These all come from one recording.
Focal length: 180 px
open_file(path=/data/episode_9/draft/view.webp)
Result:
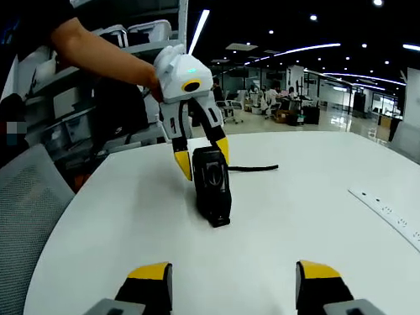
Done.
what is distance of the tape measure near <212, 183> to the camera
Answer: Maybe 0.224m.
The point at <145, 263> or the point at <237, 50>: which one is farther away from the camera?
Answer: My answer is the point at <237, 50>.
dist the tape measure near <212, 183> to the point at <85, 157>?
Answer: Somewhere around 1.171m.
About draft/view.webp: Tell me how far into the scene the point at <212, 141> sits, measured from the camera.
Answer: I'd say 0.286m.
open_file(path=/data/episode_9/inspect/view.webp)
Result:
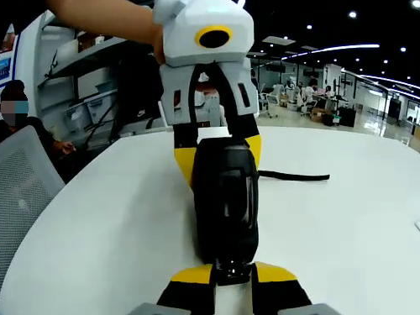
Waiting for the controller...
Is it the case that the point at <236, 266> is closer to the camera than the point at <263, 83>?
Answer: yes
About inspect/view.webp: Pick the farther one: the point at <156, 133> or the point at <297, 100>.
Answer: The point at <297, 100> lies farther out.
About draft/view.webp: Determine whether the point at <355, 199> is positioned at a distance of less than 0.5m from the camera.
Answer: yes
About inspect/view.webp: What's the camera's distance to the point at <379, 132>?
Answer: 3.154m from the camera.
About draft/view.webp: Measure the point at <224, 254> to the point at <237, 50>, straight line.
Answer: Just about 6.676m.
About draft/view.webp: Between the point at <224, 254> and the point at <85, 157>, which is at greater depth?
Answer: The farther one is the point at <85, 157>.
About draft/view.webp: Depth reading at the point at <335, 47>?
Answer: I'd estimate 3.552m.
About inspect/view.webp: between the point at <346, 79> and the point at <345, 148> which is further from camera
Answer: The point at <346, 79>, I'd say.
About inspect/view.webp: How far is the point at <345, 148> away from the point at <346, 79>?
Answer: Approximately 6.296m.
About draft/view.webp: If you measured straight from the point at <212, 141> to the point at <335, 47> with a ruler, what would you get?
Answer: Close to 5.896m.
